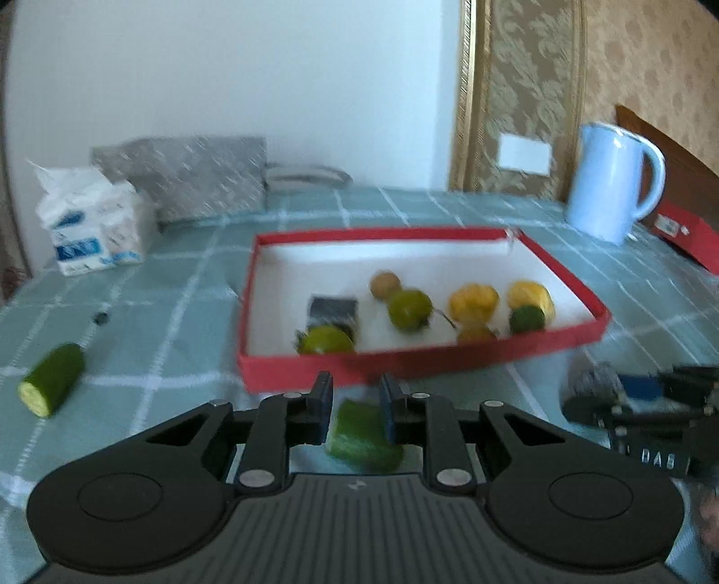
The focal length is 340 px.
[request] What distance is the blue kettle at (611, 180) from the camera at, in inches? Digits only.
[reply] 19.3
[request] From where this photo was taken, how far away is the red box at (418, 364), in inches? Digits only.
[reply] 8.5
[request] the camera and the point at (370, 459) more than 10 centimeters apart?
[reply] Yes.
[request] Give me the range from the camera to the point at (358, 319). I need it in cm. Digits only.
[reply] 28.0
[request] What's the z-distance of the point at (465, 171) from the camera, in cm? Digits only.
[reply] 73.8
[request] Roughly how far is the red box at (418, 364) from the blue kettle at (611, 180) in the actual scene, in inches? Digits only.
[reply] 23.8
